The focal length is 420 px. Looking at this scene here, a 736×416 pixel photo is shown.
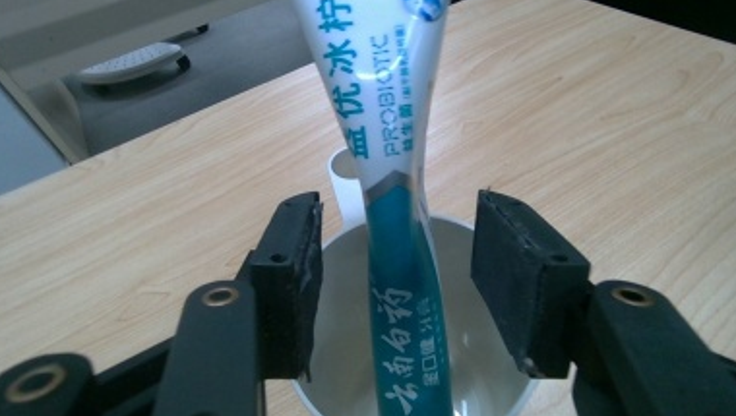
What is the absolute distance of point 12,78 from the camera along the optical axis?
3.503 ft

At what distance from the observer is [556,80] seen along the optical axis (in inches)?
13.87

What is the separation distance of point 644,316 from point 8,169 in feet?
5.108

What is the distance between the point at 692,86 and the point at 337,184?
12.58 inches

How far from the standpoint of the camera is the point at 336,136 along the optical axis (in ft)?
1.115

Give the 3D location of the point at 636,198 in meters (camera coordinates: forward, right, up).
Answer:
(0.261, 0.164, 0.006)

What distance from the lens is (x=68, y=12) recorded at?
3.440 feet

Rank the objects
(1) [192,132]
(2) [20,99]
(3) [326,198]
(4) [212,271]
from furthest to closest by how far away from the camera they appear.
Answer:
(2) [20,99] → (1) [192,132] → (3) [326,198] → (4) [212,271]

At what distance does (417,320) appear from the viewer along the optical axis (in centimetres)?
9.5

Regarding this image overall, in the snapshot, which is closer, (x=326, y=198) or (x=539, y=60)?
(x=326, y=198)

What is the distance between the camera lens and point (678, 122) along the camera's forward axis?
0.301 meters

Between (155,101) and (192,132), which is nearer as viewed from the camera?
(192,132)

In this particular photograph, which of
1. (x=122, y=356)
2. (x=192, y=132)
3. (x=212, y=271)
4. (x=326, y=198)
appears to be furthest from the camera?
(x=192, y=132)

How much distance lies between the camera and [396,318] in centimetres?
9.5

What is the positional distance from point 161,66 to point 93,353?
5.645 feet

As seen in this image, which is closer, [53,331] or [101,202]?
[53,331]

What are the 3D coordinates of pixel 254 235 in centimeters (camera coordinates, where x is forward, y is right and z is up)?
(27.8, -7.6, -1.8)

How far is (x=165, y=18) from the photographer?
116.7cm

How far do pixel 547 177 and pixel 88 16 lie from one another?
1268mm

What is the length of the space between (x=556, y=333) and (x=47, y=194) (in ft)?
1.295

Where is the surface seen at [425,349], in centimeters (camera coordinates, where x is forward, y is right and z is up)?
(9.6, 1.3, -3.2)

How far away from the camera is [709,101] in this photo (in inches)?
12.28

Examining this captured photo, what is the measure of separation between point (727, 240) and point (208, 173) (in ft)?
1.111
